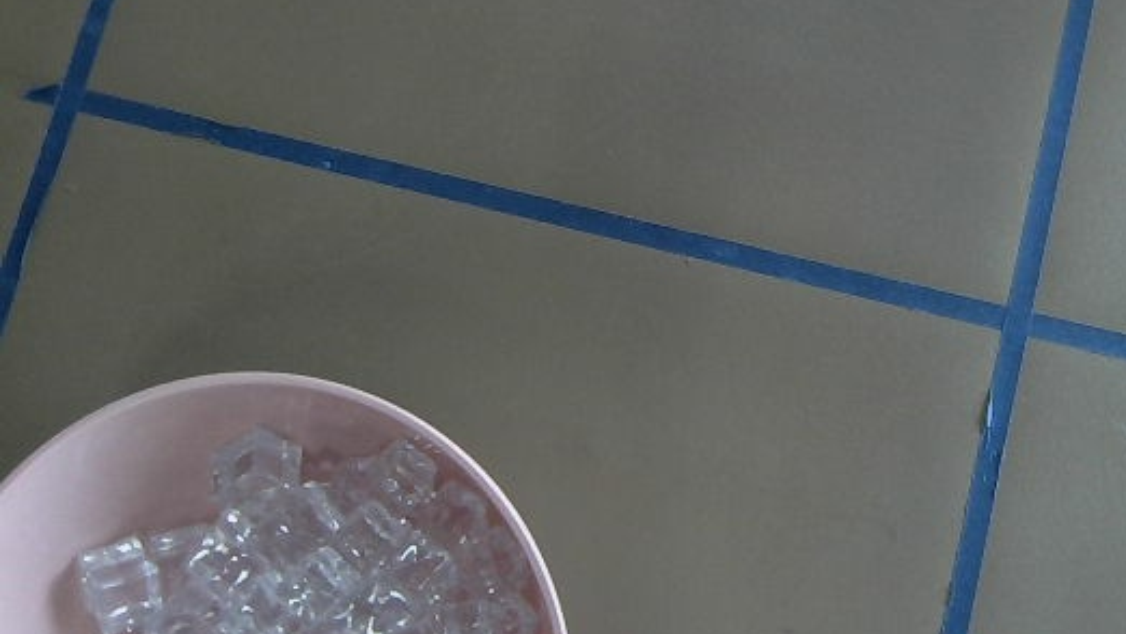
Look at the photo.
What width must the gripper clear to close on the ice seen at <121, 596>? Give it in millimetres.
~24 mm.
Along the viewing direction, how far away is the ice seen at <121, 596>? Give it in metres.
~0.346 m.
